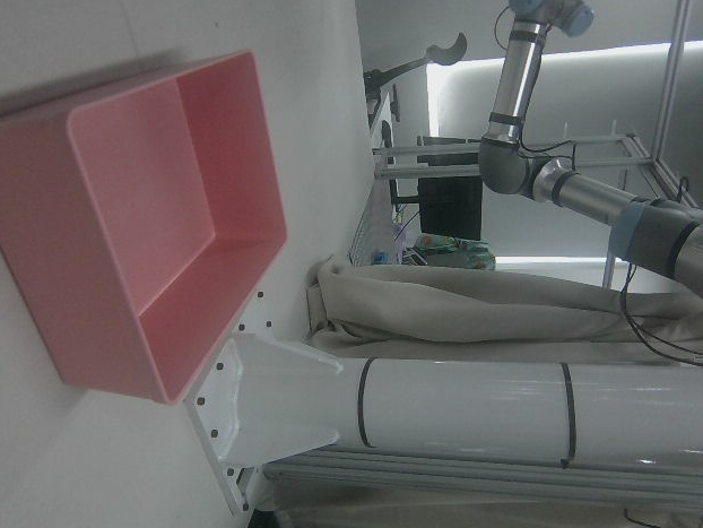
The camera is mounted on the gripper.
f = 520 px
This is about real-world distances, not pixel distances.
**Question:** Report the point-to-point distance between pixel column 190, row 249 and pixel column 67, row 175. Tell me briefly.
**Answer:** Straight line: 12.3 in.

**Question:** Report the point-to-point distance between pixel column 219, row 135 and pixel column 36, row 348. Tell me briefly.
**Answer:** Straight line: 12.9 in.

**Question:** Report the point-to-point distance between pixel column 170, row 501 and pixel column 387, row 405. Tell me briefly.
**Answer:** Straight line: 11.1 in.

**Question:** What's the z-distance of pixel column 67, row 175 from the camera? Tell me briefly.
**Answer:** It's roughly 13.2 in from the lens.

**Question:** Does pixel column 170, row 501 sit beyond the 37 in mark from the camera? Write 1 for yes and 0 for no.
**Answer:** 0

